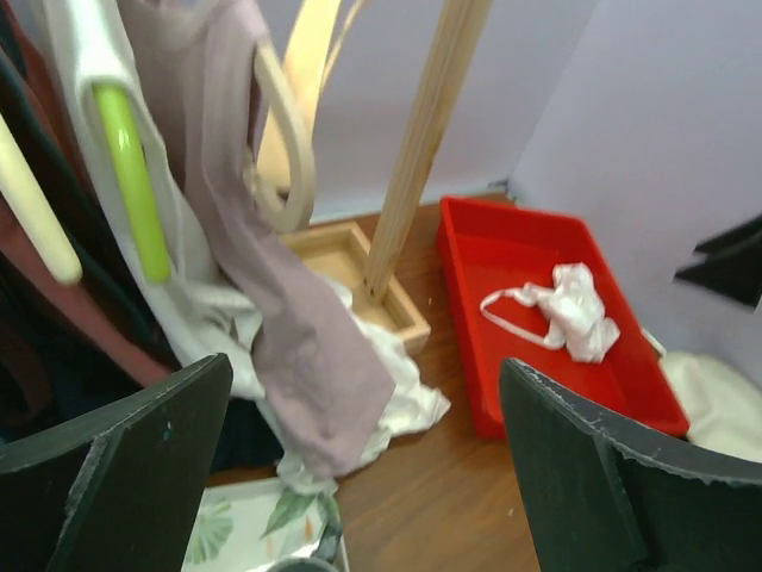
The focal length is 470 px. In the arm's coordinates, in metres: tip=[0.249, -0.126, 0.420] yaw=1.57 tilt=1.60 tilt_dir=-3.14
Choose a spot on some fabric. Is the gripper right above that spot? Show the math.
Fabric: at (329, 387)
Where the gripper would land: below the image
Offset right in the image ≈ 0.014 m
Offset up in the image ≈ 0.180 m
Image right, in the arm's axes = (cos(yaw), sin(yaw)) = (cos(1.57), sin(1.57)) = (0.001, 1.000)
Image up, in the arm's axes = (-sin(yaw), cos(yaw)) = (-1.000, 0.001)
Move = offset right × image right + offset up × image up = 0.014 × (0.001, 1.000) + 0.180 × (-1.000, 0.001) = (-0.180, 0.014) m
New position = tip + move = (0.249, -0.126) + (-0.180, 0.014) = (0.069, -0.112) m
Distance to move = √((-0.180)² + 0.014²) = 0.181 m
Lined up (within 0.02 m)? 0.181 ≥ 0.02, so no
